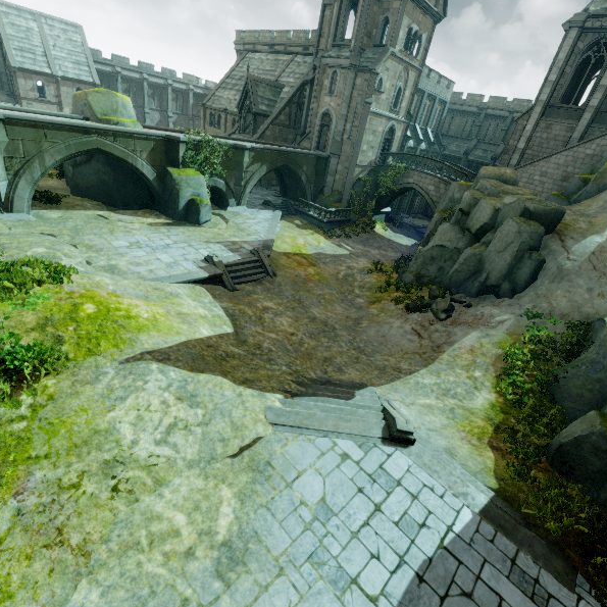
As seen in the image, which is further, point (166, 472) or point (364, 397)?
point (364, 397)

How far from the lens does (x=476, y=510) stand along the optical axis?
7865mm

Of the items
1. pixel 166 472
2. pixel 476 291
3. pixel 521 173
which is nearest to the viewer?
pixel 166 472

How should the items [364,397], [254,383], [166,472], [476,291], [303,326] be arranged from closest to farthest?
[166,472] < [254,383] < [364,397] < [303,326] < [476,291]

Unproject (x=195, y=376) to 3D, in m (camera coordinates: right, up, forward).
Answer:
(-3.07, -2.08, 9.30)

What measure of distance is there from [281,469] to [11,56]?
2087 inches

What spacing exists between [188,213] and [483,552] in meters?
22.1

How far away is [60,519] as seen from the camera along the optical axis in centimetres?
595

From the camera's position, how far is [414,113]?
38.8 metres

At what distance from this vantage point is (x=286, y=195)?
113ft

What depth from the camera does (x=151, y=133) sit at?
66.1ft

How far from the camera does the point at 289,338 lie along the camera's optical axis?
14412mm

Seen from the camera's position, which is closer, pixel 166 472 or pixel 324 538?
pixel 324 538

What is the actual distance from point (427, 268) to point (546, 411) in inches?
464

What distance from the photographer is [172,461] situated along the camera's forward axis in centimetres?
745

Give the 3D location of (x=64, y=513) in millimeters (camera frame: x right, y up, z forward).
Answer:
(-4380, -3856, 6036)

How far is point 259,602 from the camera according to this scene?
5.68m

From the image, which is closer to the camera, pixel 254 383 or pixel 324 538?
pixel 324 538

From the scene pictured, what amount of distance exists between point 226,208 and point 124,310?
1719cm

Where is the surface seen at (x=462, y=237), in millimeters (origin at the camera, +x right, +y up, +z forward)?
(9731, 4058, 19851)

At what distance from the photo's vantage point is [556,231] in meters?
16.8

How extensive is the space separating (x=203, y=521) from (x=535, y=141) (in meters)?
33.7

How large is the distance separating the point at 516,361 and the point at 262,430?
35.0 feet
